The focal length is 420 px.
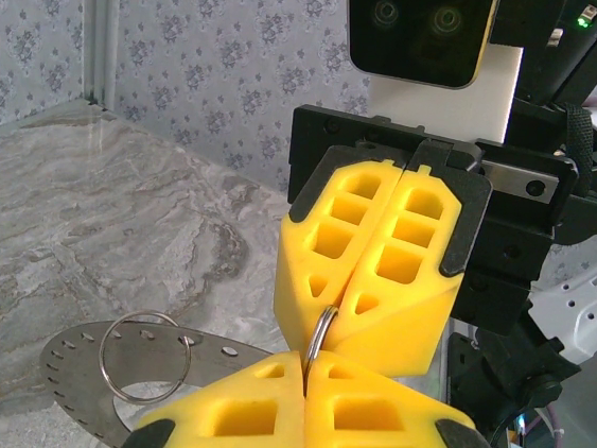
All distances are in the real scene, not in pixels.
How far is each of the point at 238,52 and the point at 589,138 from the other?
0.604m

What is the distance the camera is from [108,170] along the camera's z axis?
0.625 m

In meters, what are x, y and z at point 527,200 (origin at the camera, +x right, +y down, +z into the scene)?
(0.080, -0.008, 0.145)

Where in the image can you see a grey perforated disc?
(72, 378)

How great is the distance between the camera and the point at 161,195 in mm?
617

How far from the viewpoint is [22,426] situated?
338 mm

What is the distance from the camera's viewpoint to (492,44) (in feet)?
0.407

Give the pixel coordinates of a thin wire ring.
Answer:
(142, 357)

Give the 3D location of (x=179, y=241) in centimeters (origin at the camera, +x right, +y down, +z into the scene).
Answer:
(-15.9, 2.3, 55.6)

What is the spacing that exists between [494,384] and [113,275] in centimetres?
44.0

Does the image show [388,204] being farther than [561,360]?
No

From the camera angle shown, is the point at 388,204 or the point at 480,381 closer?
the point at 388,204

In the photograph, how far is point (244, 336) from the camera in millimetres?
474

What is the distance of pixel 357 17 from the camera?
0.434 feet

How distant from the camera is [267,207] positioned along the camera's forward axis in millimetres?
679

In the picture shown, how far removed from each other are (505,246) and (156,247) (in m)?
0.464

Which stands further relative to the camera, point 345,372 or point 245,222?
point 245,222

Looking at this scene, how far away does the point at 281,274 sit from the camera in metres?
0.115

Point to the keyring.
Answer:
[319, 334]

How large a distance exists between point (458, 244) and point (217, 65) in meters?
0.702
